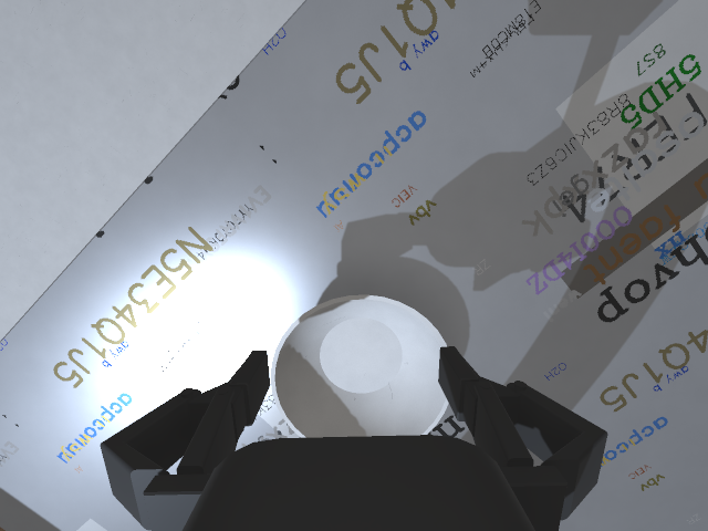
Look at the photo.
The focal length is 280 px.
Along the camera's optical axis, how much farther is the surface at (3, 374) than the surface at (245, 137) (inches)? 1.5
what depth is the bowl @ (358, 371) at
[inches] 8.9
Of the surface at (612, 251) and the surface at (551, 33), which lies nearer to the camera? surface at (551, 33)
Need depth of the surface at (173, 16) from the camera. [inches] 37.5
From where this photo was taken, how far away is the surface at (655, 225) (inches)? 8.0
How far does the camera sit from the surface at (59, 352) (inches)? 9.0
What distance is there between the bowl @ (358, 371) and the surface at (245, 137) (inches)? 7.7
